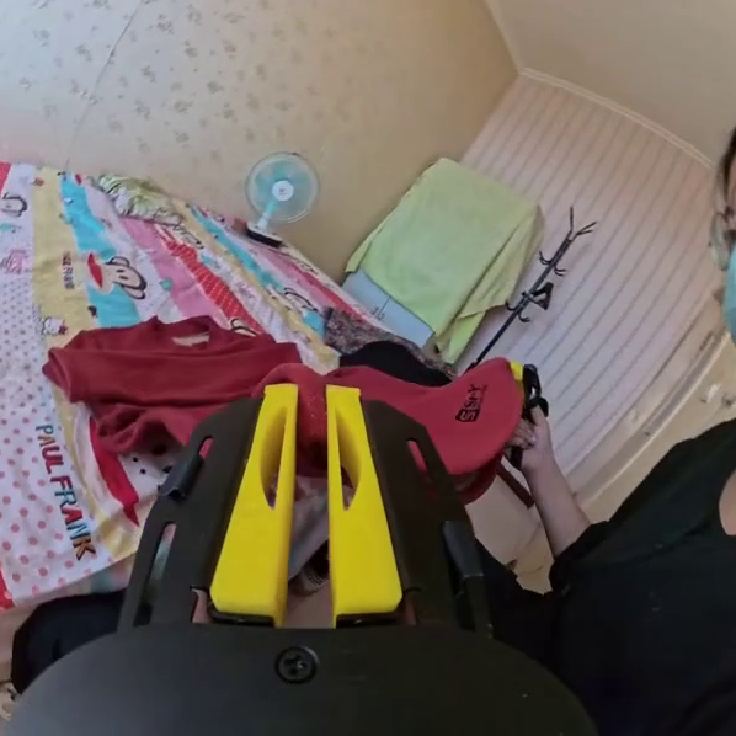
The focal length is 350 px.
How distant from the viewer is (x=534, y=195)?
9.072 ft

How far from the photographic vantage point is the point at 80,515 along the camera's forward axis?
282 millimetres

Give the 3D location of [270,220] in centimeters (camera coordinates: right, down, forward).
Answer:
(-57.4, -91.4, 197.8)

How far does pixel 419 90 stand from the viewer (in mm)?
2224

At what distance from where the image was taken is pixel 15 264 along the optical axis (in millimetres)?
504

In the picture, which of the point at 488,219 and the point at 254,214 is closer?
the point at 254,214

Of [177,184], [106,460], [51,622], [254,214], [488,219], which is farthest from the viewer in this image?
[488,219]

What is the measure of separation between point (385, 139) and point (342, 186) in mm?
521

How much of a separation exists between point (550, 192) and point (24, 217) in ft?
11.577

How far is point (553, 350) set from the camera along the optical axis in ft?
8.994

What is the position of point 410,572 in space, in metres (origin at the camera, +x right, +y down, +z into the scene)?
(0.010, 0.043, 0.066)

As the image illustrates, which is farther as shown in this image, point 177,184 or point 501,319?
point 501,319

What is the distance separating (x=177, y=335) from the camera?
2.339 feet

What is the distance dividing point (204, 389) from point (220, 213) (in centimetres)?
181.2

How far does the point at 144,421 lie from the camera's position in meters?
0.409

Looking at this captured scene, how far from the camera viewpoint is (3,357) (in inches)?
13.46

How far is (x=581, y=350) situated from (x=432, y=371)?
2.099m

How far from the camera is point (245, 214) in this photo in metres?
2.059

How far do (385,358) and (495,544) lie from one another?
1.777 meters

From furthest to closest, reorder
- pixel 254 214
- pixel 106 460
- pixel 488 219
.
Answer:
1. pixel 488 219
2. pixel 254 214
3. pixel 106 460

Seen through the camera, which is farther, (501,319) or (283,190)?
(501,319)

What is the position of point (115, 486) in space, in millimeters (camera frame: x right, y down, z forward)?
(-312, 146, 339)

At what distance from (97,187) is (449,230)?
95.10 inches
